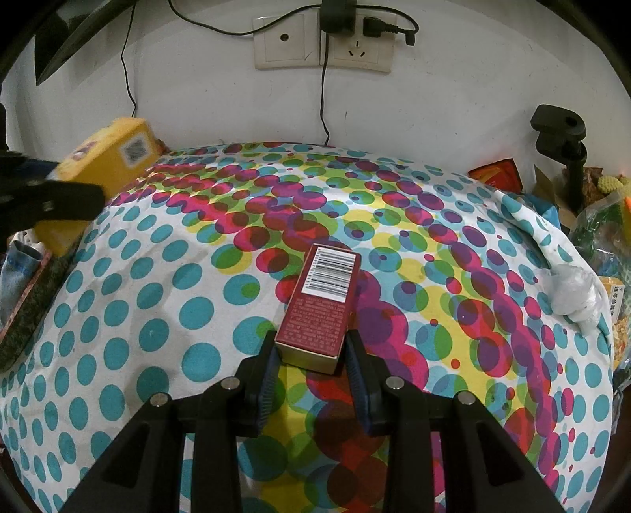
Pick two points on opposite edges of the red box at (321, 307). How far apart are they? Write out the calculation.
Real size ≈ 2.9 cm
Edge pixels: (290, 298), (350, 316)
Apparent size = sqrt((350 - 290)^2 + (316 - 298)^2) = 63 px
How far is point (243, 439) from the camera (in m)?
0.095
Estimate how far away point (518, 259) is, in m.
0.170
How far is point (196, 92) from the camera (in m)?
0.258
